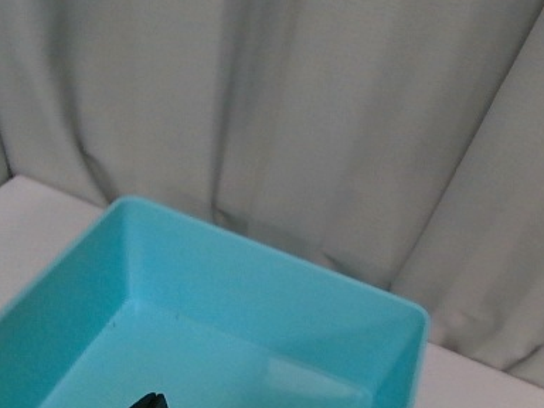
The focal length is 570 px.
[request] How far apart are the fingertips and the turquoise bin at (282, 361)?
[reply] 36.9 centimetres
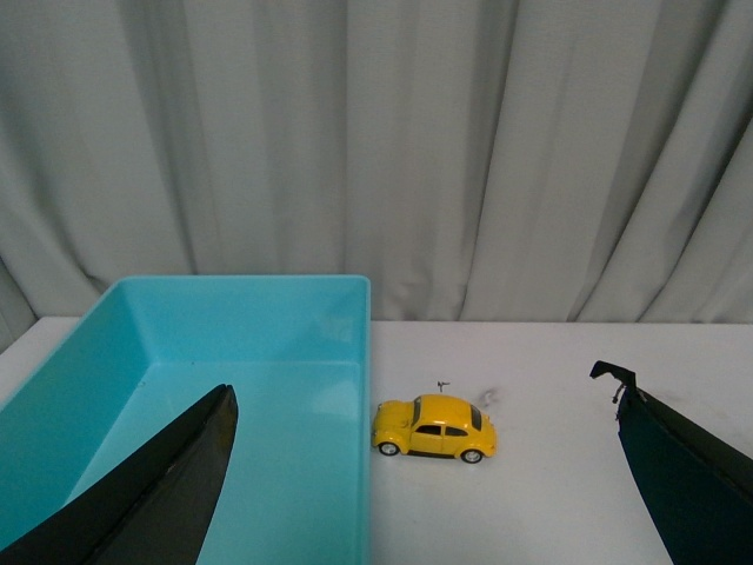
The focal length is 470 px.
[request] How far apart are the fingertips and the turquoise bin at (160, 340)?
[reply] 44.3 centimetres
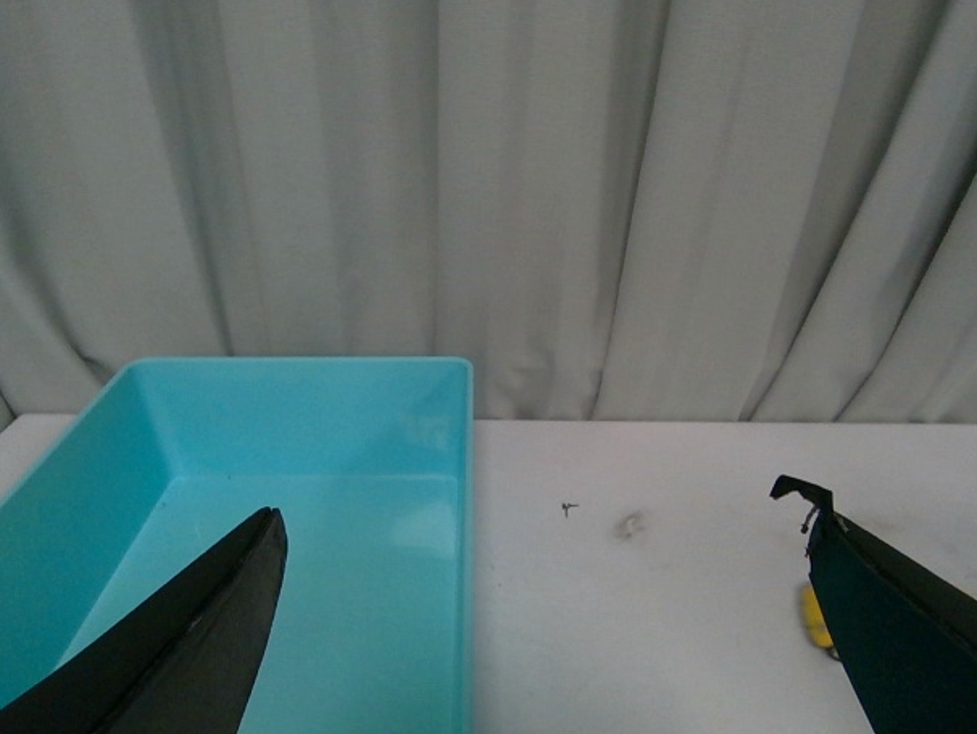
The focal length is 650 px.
[request] How far apart are the fingertips and the turquoise bin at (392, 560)?
[reply] 34.6 centimetres
